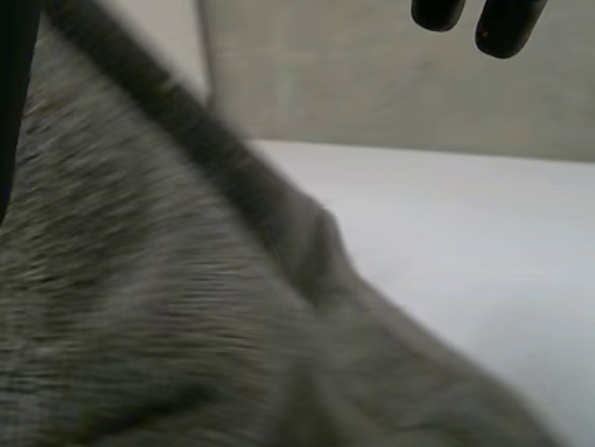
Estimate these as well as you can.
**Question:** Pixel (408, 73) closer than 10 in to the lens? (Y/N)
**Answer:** N

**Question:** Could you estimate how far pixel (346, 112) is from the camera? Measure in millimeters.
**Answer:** 746 mm

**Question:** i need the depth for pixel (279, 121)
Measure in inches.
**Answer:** 32.4 in

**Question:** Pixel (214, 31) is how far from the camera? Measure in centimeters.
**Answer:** 83.9 cm

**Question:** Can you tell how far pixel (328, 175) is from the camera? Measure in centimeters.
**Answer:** 68.3 cm

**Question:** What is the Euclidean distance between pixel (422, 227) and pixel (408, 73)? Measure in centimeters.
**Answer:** 24.8 cm

